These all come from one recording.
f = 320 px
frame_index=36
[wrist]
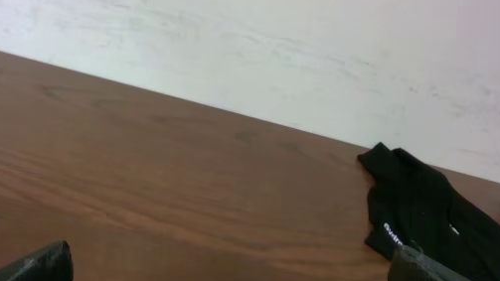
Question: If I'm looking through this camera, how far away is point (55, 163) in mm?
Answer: It's roughly 361 mm from the lens.

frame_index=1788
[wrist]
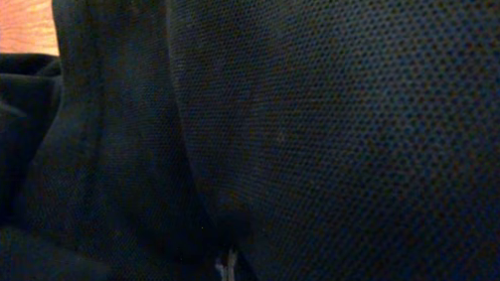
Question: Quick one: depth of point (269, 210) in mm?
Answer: Estimated at 78 mm.

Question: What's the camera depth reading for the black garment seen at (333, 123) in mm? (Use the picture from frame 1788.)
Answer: 69 mm or so.

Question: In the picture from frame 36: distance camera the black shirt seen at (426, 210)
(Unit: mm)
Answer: Looks like 472 mm.

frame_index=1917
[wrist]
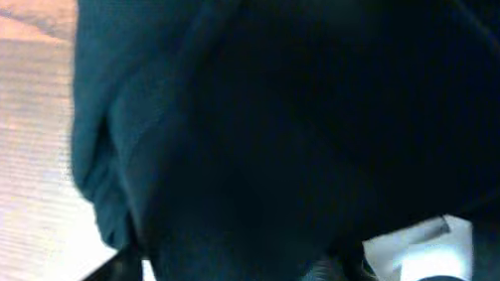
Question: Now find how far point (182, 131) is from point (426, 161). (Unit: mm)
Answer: 101 mm or so.

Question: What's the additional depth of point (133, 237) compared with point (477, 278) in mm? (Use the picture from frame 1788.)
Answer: About 37 mm.

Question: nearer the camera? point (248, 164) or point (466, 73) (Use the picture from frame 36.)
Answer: The nearer one is point (248, 164).

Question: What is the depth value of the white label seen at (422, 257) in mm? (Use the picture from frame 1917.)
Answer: Around 135 mm.

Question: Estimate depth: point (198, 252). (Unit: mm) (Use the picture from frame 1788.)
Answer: About 98 mm from the camera.

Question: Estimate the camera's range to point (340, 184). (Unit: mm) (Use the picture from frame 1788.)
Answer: About 67 mm.

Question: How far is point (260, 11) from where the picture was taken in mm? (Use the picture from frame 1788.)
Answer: It's about 79 mm away.

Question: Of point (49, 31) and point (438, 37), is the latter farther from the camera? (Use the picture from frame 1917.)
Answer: nope

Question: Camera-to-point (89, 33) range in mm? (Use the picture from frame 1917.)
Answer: Approximately 147 mm.

